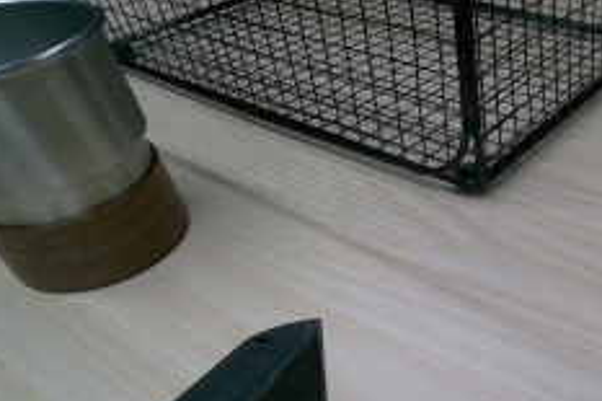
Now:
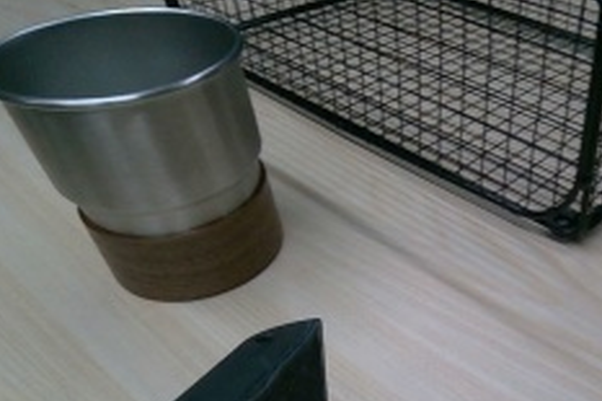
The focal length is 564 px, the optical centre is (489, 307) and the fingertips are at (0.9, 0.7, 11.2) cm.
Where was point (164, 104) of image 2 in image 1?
[20, 80]
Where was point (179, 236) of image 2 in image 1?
[68, 221]
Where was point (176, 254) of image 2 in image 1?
[68, 241]
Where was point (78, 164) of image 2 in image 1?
out of view
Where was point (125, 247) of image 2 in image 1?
[12, 238]
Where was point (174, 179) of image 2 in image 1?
[50, 160]
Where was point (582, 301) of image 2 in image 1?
[486, 248]
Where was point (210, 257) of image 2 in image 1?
[105, 241]
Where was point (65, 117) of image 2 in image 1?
out of view
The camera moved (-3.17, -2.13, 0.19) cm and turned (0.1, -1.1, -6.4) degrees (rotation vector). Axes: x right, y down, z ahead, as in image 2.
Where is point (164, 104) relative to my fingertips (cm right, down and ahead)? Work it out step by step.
Same point in image 1: (20, 80)
Lens distortion: small
Without the rotation = (20, 80) rotated by (-0.1, 1.1, 6.4) degrees = (66, 35)
Disparity in x = 66 - 164 = -98 px
Pixels from centre = 66 - 489 = -423 px
Depth = (focal length * move right - pixels from centre * move ahead) / disparity = (564 * (-3.17) - (-423) * 0.19) / (-98) = (-1787.88 - (-80.37)) / (-98) = -1707.51 / (-98) = 17.4 cm
Right of the camera ~ -10.2 cm
Down from the camera ~ -6.3 cm
From the fingertips = (right, down, depth) - fingertips = (-10.2, -6.3, 17.4) - (0.9, 0.7, 11.2) = (-11.1, -7.0, 6.2) cm
Between the fingers? no
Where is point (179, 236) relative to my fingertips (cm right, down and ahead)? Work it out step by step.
Same point in image 1: (68, 221)
Lens distortion: small
Without the rotation = (68, 221) rotated by (-0.1, 1.1, 6.4) degrees = (97, 178)
Disparity in x = 97 - 179 = -82 px
Pixels from centre = 97 - 489 = -392 px
Depth = (focal length * move right - pixels from centre * move ahead) / disparity = (564 * (-3.17) - (-392) * 0.19) / (-82) = (-1787.88 - (-74.48)) / (-82) = -1713.4 / (-82) = 20.9 cm
Right of the camera ~ -11.6 cm
Down from the camera ~ -2.7 cm
From the fingertips = (right, down, depth) - fingertips = (-11.6, -2.7, 20.9) - (0.9, 0.7, 11.2) = (-12.5, -3.4, 9.7) cm
Between the fingers? no
